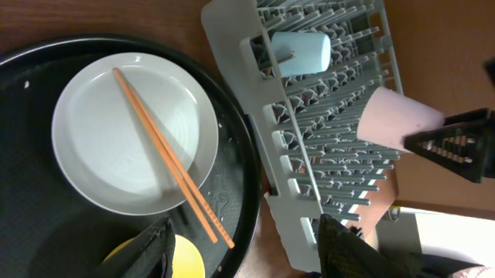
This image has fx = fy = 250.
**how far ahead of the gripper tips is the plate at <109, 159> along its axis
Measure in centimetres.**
16.9

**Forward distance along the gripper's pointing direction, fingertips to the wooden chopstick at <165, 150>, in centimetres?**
19.8

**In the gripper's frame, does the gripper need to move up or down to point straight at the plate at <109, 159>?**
down

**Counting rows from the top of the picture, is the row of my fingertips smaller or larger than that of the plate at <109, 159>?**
larger

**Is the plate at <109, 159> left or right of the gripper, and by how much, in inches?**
left: 6.1

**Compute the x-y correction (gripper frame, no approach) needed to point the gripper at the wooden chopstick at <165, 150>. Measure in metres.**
left: 0.100 and down: 0.075

